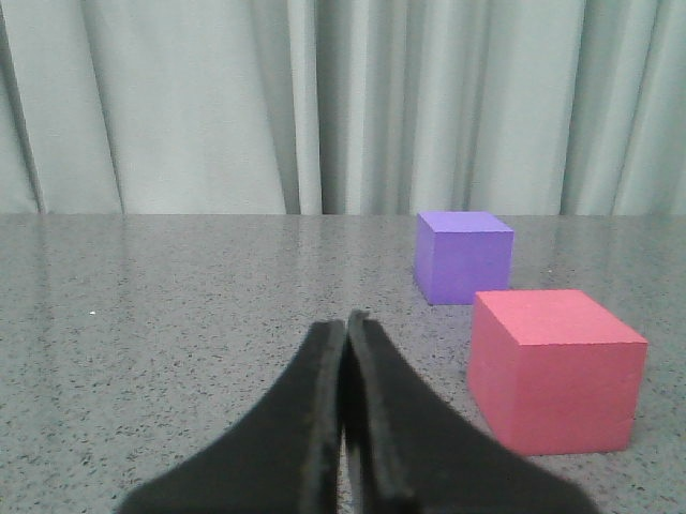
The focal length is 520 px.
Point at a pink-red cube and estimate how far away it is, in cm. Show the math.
Position in the image: (555, 369)
Edges: (467, 372), (641, 372)
Apparent size = 641 − 467 = 174 px
Actual size ≈ 8.6 cm
Depth = focal length × actual size / apparent size = 520 × 8.6 / 174 = 25.7 cm
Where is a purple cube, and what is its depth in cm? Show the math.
Position in the image: (463, 252)
Edges: (415, 256), (510, 259)
Apparent size = √((510 − 415)² + (259 − 256)²) = 95 px
Actual size ≈ 7.9 cm
Depth = focal length × actual size / apparent size = 520 × 7.9 / 95 = 43.2 cm
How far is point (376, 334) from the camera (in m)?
0.109
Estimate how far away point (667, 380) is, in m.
0.314
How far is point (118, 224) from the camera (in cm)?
60.6
